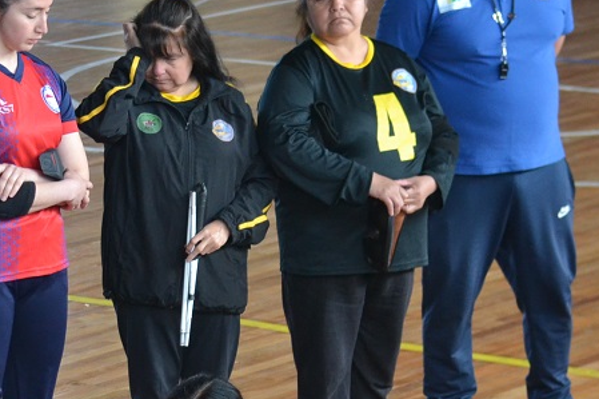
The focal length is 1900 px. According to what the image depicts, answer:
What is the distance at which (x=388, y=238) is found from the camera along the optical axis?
596cm

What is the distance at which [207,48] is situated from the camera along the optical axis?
19.0ft

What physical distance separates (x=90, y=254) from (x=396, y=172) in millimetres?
3902

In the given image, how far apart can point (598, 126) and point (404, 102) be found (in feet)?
21.5

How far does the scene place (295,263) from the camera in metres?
6.05

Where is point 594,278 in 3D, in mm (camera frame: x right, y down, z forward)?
(1395, 375, 9123)

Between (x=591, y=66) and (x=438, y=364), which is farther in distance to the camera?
(x=591, y=66)

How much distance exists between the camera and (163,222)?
18.9 ft

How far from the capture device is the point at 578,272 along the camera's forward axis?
30.6 feet

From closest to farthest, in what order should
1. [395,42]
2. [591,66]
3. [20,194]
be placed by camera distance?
1. [20,194]
2. [395,42]
3. [591,66]

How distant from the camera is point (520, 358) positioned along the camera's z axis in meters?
8.03

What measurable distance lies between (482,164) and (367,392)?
2.83 feet

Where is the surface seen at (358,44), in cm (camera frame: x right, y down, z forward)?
(18, -49, 607)

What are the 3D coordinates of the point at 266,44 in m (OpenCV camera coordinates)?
(-0.27, -1.23, 15.25)

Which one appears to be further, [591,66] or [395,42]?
[591,66]

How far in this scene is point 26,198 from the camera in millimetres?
5328

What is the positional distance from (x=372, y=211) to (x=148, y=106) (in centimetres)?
79

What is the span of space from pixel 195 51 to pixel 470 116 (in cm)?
116

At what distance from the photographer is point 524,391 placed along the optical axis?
7638 millimetres

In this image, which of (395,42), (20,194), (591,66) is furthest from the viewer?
(591,66)

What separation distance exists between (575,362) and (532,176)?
1.63 m

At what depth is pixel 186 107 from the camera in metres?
5.78

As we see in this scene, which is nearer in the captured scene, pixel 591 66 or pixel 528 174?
pixel 528 174
